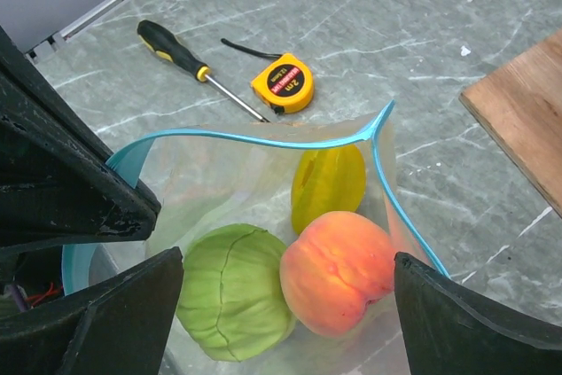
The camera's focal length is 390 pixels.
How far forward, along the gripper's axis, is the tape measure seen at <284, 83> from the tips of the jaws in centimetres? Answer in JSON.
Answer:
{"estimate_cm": 28.1}
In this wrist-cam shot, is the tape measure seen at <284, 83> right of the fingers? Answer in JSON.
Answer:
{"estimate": false}
